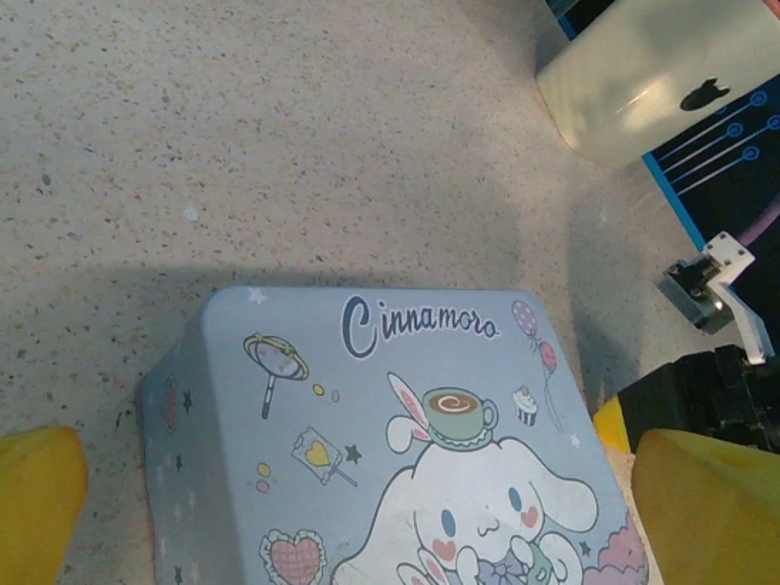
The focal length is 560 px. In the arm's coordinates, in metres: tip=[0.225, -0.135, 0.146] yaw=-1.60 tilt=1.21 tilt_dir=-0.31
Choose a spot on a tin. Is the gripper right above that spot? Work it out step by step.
Tin: pixel (392, 440)
Where the gripper would land: (120, 558)
Error right in the picture ≈ 0.057 m
Error up in the picture ≈ 0.031 m
Picture right, in the arm's axes = (cos(yaw), sin(yaw)) = (cos(-1.60), sin(-1.60)) = (-0.029, -1.000)
Picture up, in the arm's axes = (-sin(yaw), cos(yaw)) = (1.000, -0.029)
Move = error right * picture right + error up * picture up = 0.057 * (-0.029, -1.000) + 0.031 * (1.000, -0.029) = (0.029, -0.058) m
Target = tip + move = (0.225, -0.135) + (0.029, -0.058) = (0.254, -0.193) m
Length of the move = sqrt(0.029^2 + (-0.058)^2) = 0.065 m
Lined up (within 0.02 m)? 0.065 >= 0.02, so no
